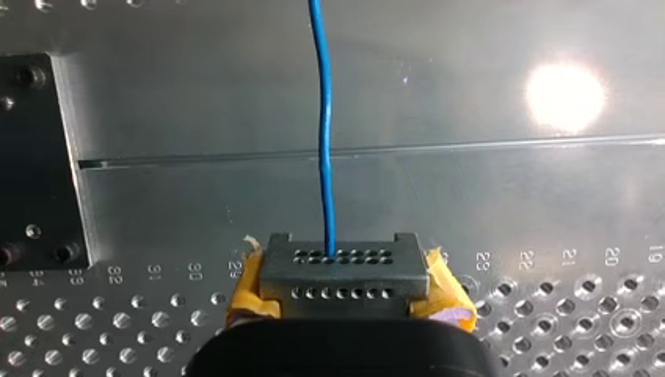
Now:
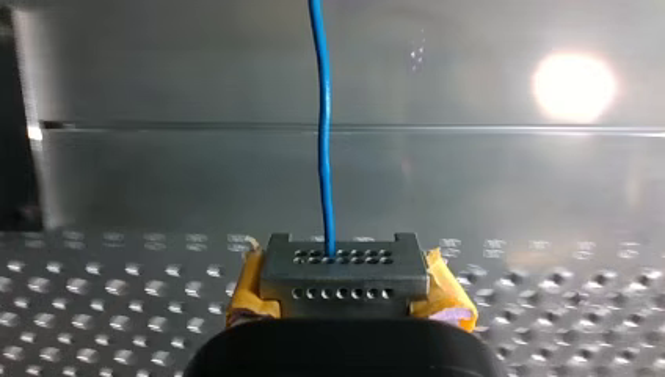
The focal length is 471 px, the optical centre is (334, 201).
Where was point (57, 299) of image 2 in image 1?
[102, 334]
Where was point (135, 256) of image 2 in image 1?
[175, 287]
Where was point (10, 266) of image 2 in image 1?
[56, 304]
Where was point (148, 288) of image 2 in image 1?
[188, 317]
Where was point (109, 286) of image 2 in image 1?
[149, 318]
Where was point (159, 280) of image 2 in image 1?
[198, 309]
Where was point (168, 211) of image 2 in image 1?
[206, 241]
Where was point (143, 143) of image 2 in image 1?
[181, 177]
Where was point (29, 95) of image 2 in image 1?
[70, 137]
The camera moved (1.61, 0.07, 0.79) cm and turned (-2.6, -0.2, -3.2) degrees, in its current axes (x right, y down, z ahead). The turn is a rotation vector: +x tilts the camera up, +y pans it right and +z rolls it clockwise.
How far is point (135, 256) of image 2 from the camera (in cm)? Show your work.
In image 1: (175, 287)
Lens distortion: small
Corrected for the turn = (175, 287) rotated by (2.6, 0.2, 3.2) degrees = (174, 256)
Shift in x = 174 − 135 = 39 px
Pixels from centre = 174 − 334 = -160 px
Depth = (focal length × move right − pixels from centre × move ahead) ÷ shift = (471 × 1.61 − (-160) × 0.79) ÷ 39 = (758.31 − (-126.4)) ÷ 39 = 884.71 ÷ 39 = 22.7 cm
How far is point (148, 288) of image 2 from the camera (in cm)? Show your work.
In image 1: (188, 317)
Lens distortion: small
Corrected for the turn = (188, 317) rotated by (2.6, 0.2, 3.2) degrees = (186, 286)
Shift in x = 186 − 148 = 38 px
Pixels from centre = 186 − 334 = -148 px
Depth = (focal length × move right − pixels from centre × move ahead) ÷ shift = (471 × 1.61 − (-148) × 0.79) ÷ 38 = (758.31 − (-116.92)) ÷ 38 = 875.23 ÷ 38 = 23.0 cm
